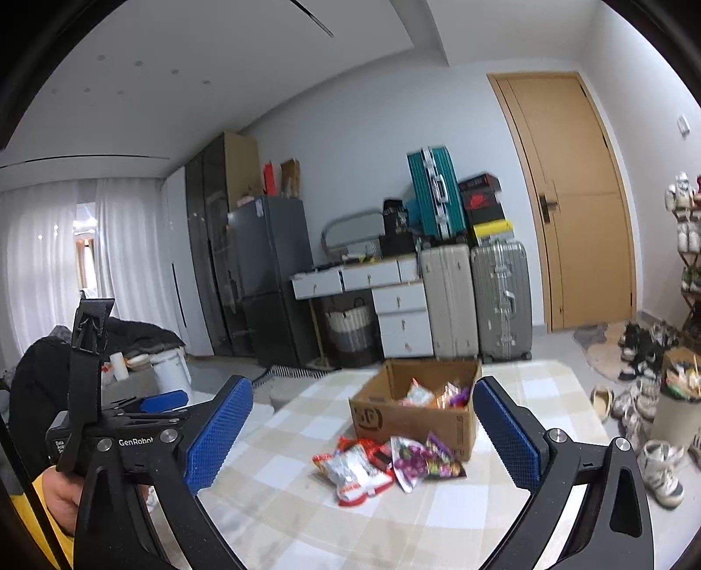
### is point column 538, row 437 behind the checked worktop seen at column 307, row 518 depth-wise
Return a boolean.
False

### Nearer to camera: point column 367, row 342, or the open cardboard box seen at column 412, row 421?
open cardboard box seen at column 412, row 421

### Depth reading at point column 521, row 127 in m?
1.93

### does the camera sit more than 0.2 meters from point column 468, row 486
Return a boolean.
True

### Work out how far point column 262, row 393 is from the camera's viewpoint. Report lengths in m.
2.10

